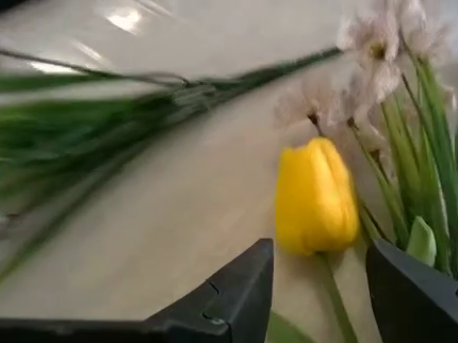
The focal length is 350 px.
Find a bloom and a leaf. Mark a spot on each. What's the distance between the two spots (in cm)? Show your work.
Bloom: pixel (316, 218), depth ≈ 12.2 cm
Leaf: pixel (421, 248), depth ≈ 11.8 cm
Difference across the image ≈ 3.7 cm
Depth difference = 12.2 - 11.8 = 0.4 cm
Total distance = sqrt(difference across the image^2 + depth difference^2) = sqrt(3.7^2 + 0.4^2) = 3.7 cm
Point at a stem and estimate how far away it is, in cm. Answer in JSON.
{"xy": [329, 281], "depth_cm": 13.2}
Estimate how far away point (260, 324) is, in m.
0.085
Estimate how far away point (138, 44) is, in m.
0.206
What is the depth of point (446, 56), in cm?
20.7
